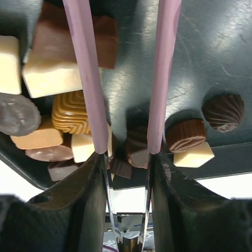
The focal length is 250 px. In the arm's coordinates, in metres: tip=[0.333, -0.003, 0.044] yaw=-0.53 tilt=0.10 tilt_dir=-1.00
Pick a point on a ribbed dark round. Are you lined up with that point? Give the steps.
Ribbed dark round: at (223, 111)
Where the gripper would land: (124, 105)
Offset right in the picture ≈ 0.067 m
Offset up in the picture ≈ -0.002 m
Picture right, in the arm's axes = (cos(yaw), sin(yaw)) = (cos(-0.53), sin(-0.53)) = (0.863, -0.506)
Picture up, in the arm's axes = (-sin(yaw), cos(yaw)) = (0.506, 0.863)
Move = offset right × picture right + offset up × picture up = 0.067 × (0.863, -0.506) + (-0.002) × (0.506, 0.863) = (0.057, -0.036) m
Target = tip + move = (0.333, -0.003) + (0.057, -0.036) = (0.390, -0.039) m
Distance to move = √(0.057² + (-0.036)²) = 0.067 m
Lined up (within 0.02 m)? 0.067 ≥ 0.02, so no
